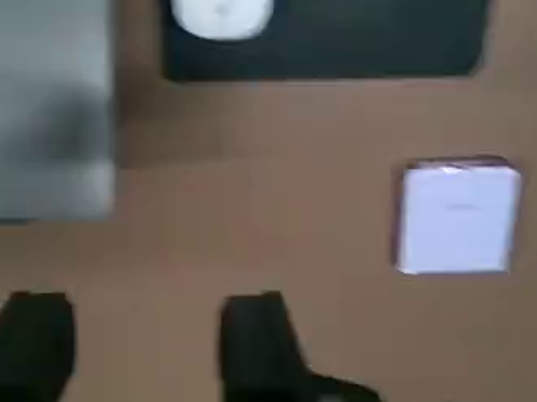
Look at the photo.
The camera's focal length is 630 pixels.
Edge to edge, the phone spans 82 millimetres.
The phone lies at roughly 434 millimetres from the camera.
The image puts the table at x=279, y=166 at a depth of 438 millimetres.
